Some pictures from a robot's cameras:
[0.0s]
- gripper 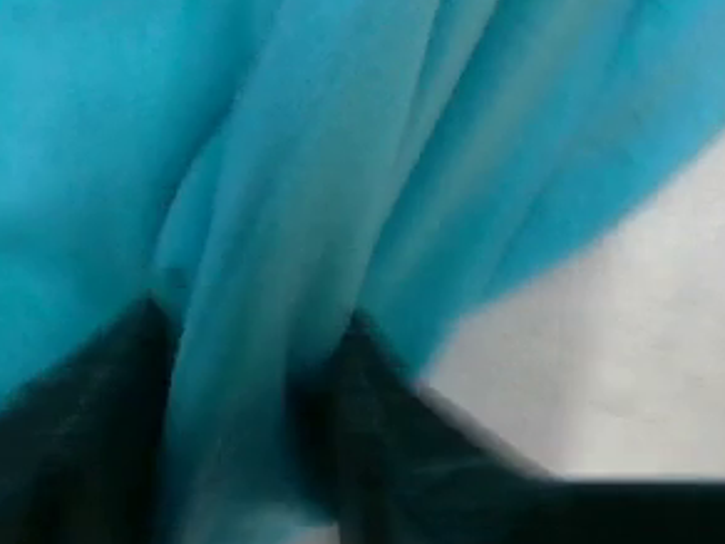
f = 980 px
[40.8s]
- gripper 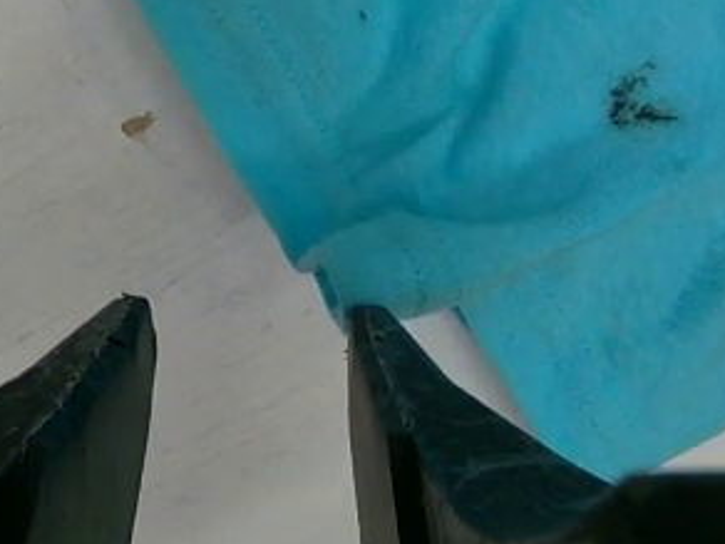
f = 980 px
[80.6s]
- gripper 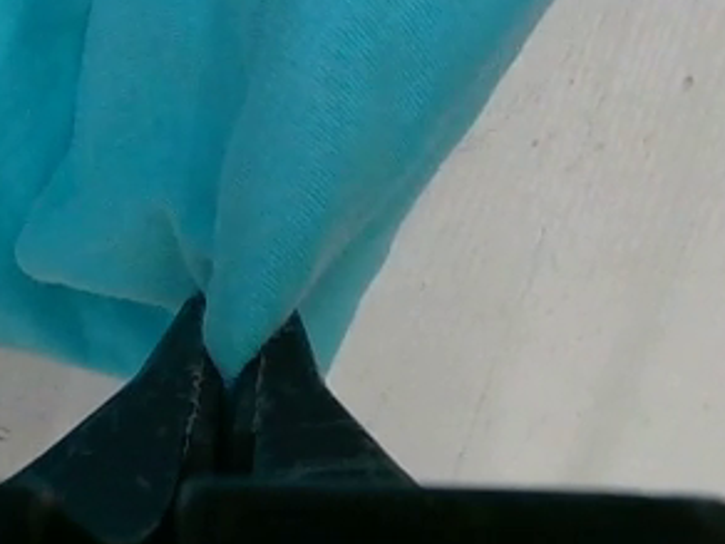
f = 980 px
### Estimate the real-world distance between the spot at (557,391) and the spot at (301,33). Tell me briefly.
About 15.0 centimetres apart.

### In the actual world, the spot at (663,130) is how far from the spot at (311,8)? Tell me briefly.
Approximately 14.0 centimetres.

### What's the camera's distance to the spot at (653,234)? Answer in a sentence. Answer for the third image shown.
I'd say 24.7 centimetres.

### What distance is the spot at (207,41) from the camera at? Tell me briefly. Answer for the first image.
14.3 centimetres.

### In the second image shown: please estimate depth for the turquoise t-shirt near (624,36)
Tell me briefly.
Roughly 17.1 centimetres from the viewpoint.

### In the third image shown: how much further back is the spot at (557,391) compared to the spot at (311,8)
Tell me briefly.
Something like 12.5 centimetres.

